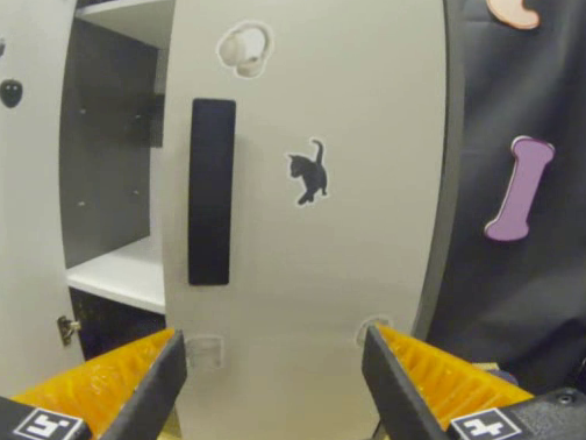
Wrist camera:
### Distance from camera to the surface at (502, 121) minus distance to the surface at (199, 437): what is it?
The surface at (502, 121) is 41.0 cm farther back.

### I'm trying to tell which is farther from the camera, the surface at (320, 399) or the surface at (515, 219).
The surface at (515, 219) is the farther one.

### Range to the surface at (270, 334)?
It's roughly 32.9 cm from the lens.

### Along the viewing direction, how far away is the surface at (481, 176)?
The depth is 78.7 cm.

